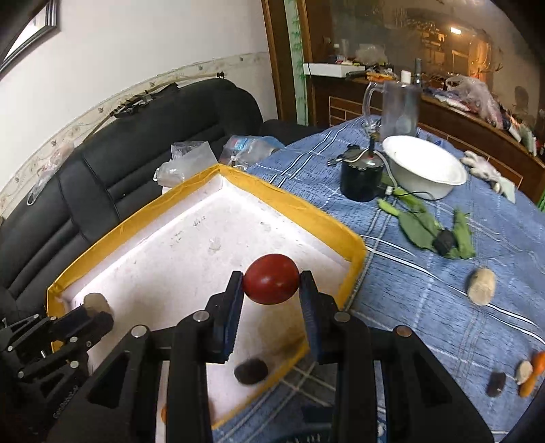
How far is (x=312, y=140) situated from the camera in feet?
1.288

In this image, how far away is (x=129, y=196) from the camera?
71.9 centimetres

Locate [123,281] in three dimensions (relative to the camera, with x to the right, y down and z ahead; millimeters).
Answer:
(-176, 68, 201)

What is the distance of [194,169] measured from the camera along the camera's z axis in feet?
1.784

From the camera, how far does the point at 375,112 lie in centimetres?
70.1

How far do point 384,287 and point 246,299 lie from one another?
0.135 meters

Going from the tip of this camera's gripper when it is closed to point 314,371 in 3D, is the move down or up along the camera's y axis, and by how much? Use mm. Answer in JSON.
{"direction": "down", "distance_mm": 82}

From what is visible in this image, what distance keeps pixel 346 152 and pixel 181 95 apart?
0.891 metres

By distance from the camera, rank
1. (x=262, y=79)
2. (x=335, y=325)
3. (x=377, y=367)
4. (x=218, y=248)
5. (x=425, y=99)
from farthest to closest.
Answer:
(x=262, y=79) > (x=425, y=99) > (x=218, y=248) > (x=377, y=367) > (x=335, y=325)

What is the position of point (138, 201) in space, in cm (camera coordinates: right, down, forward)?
(-53.3, -9.4, 73.2)

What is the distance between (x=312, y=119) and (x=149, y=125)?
832 millimetres

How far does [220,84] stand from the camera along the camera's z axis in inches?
33.80

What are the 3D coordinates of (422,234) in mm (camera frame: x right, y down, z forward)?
(174, 11, 193)

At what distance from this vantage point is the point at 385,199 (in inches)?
9.83

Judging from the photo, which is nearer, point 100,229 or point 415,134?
point 415,134

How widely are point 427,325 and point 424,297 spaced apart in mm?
31

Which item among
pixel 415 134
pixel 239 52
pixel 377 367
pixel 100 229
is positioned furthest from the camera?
pixel 239 52

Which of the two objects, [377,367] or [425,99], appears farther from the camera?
[425,99]

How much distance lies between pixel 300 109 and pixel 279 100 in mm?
159

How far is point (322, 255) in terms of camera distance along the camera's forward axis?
0.211m

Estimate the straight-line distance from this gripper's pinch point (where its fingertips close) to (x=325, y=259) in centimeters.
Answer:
9.6

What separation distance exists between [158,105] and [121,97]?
0.246m

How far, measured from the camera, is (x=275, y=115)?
135.8cm

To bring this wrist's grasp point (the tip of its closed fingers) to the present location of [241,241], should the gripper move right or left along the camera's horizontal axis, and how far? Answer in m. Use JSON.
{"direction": "left", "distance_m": 0.033}

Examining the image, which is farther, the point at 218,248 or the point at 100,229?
the point at 100,229

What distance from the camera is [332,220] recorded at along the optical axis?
193mm

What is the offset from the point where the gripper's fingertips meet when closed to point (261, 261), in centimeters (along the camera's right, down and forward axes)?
(-0.6, -1.7, -1.6)
